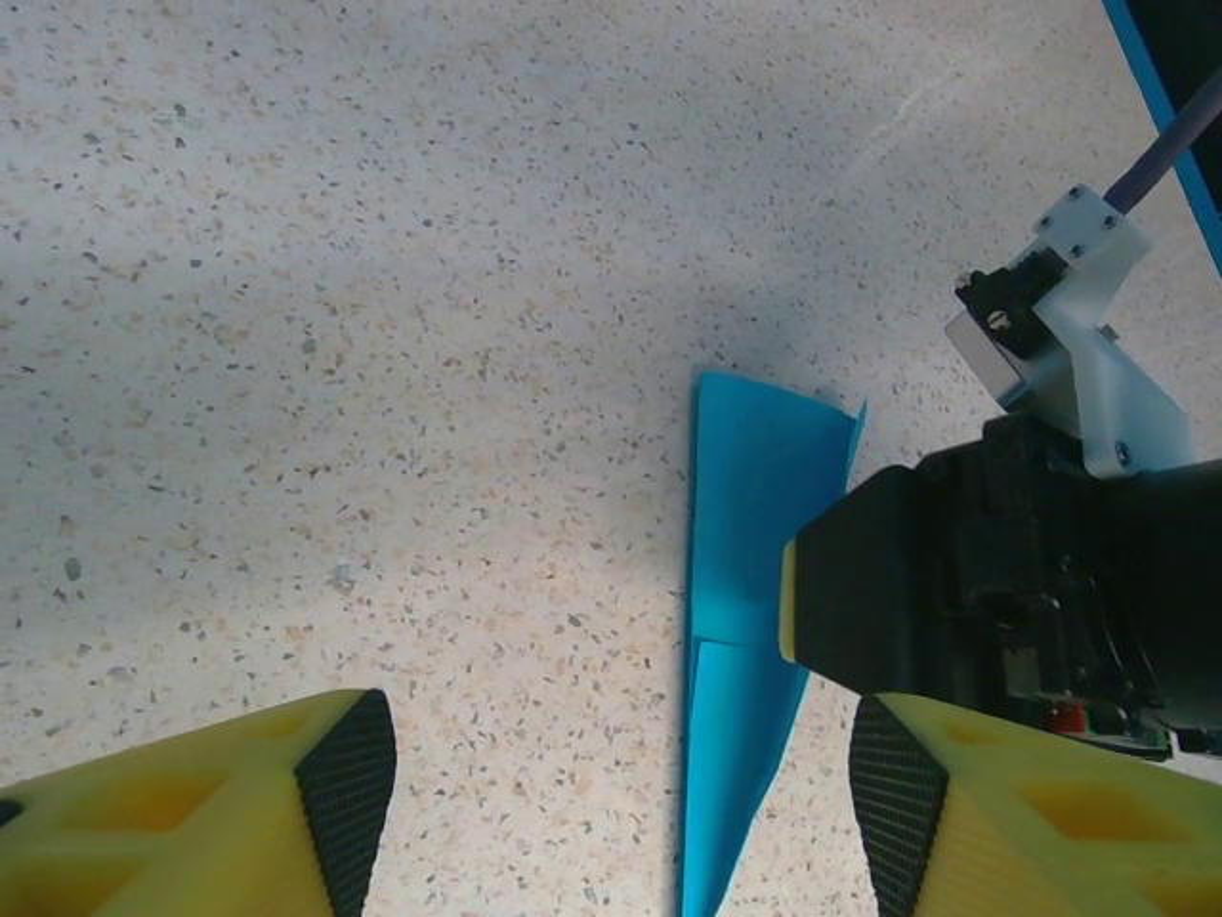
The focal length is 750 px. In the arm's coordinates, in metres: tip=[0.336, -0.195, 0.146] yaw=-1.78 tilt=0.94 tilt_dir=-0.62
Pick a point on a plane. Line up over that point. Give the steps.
Plane: pixel (745, 518)
Going straight down, the gripper lands at: (389, 730)
Gap right in the picture ~ 0.122 m
Gap up in the picture ~ 0.076 m
Picture right, in the arm's axes = (cos(yaw), sin(yaw)) = (cos(-1.78), sin(-1.78)) = (-0.208, -0.978)
Picture up, in the arm's axes = (-sin(yaw), cos(yaw)) = (0.978, -0.208)
Move = gap right * picture right + gap up * picture up = 0.122 * (-0.208, -0.978) + 0.076 * (0.978, -0.208) = (0.049, -0.135) m
Target = tip + move = (0.336, -0.195) + (0.049, -0.135) = (0.385, -0.330) m
Length of the move = sqrt(0.049**2 + (-0.135)**2) = 0.144 m
Lined up before moving (within 0.02 m)? 0.144 >= 0.02, so no
